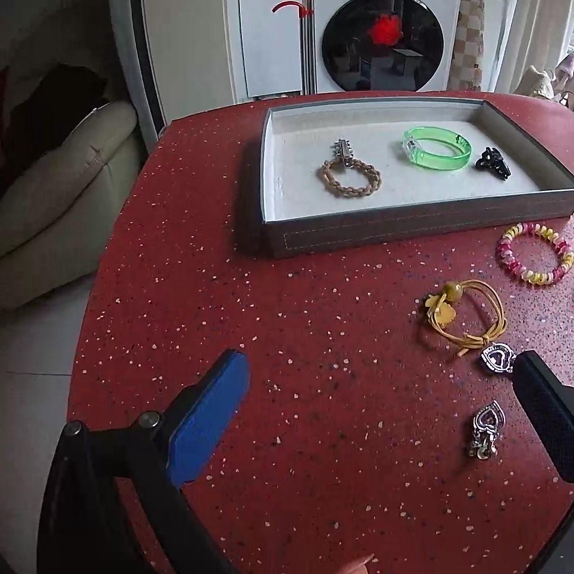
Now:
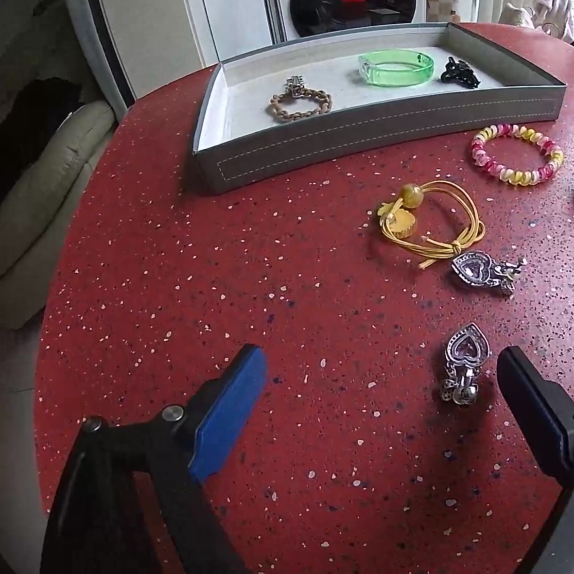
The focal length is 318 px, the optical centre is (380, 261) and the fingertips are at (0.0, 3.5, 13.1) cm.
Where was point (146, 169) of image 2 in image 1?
[192, 209]
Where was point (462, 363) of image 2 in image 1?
[484, 430]
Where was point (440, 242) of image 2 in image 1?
[474, 336]
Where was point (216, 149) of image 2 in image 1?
[285, 222]
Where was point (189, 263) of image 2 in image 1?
[253, 324]
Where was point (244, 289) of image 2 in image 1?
[310, 357]
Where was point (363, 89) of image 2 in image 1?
[407, 168]
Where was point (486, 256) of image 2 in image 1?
[507, 348]
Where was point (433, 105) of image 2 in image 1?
[473, 206]
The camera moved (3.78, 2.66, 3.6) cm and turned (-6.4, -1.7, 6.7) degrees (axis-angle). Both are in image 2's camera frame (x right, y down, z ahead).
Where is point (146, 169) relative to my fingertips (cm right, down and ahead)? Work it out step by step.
In image 1: (192, 209)
Lens distortion: too large to triangulate
Estimated depth ~ 22.4 cm
Right of the camera ~ -21.3 cm
Down from the camera ~ -8.4 cm
Offset = (right, down, depth) - fingertips = (-21.3, -8.4, 22.4) - (0.0, 3.5, 13.1) = (-21.3, -11.9, 9.3) cm
Between the fingers? no
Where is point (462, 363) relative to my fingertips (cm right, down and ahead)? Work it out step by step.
In image 1: (484, 430)
Lens distortion: too large to triangulate
Estimated depth ~ 11.8 cm
Right of the camera ~ 3.2 cm
Down from the camera ~ 4.0 cm
Offset = (right, down, depth) - fingertips = (3.2, 4.0, 11.8) - (0.0, 3.5, 13.1) = (3.2, 0.5, -1.3) cm
Between the fingers? maybe
